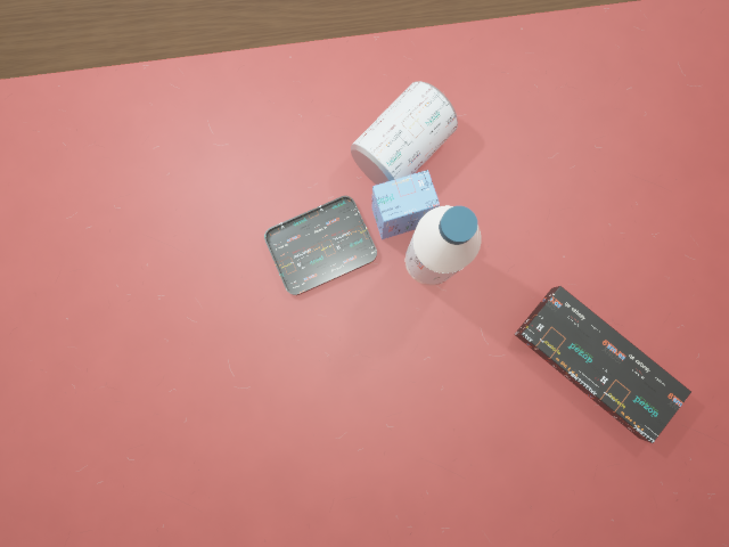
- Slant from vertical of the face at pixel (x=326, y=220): 90°
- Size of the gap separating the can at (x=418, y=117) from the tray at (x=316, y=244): 0.033 m
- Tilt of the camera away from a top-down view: 8°
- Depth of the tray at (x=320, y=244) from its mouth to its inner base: 0.009 m
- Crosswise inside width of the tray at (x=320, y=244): 0.084 m
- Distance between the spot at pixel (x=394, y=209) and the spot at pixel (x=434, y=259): 0.083 m
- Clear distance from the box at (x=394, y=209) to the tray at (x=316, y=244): 0.011 m
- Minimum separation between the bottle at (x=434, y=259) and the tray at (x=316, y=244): 0.034 m
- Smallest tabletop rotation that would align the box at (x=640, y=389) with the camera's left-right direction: 41°
